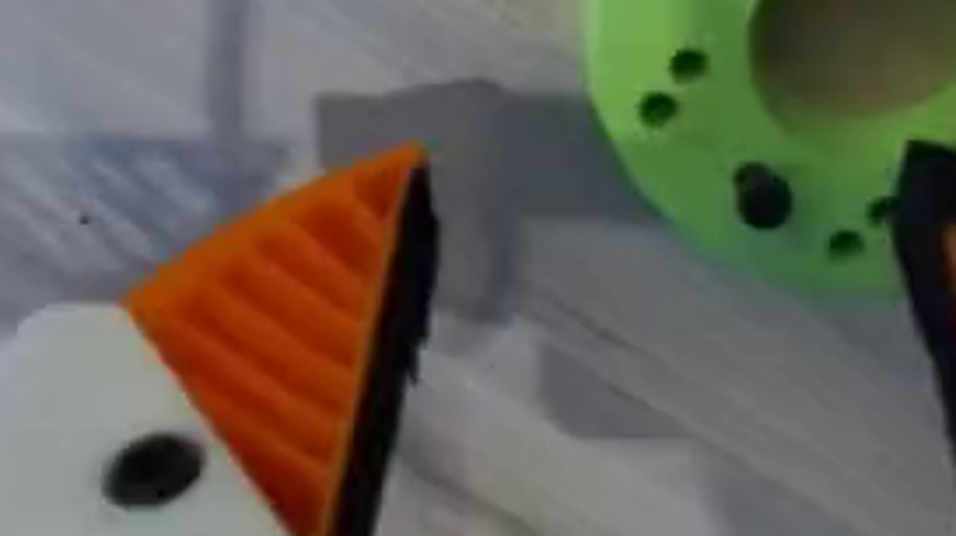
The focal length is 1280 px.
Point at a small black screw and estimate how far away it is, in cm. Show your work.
Location: (155, 467)
Opposite edges: (106, 469), (201, 469)
Apparent span = 201 - 106 = 95 px
True span: about 1.0 cm
Depth = focal length * true span / apparent span = 1280 * 1.0 / 95 = 13.5 cm
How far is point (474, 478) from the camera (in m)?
0.258
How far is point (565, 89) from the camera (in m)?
0.221
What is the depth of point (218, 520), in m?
0.139
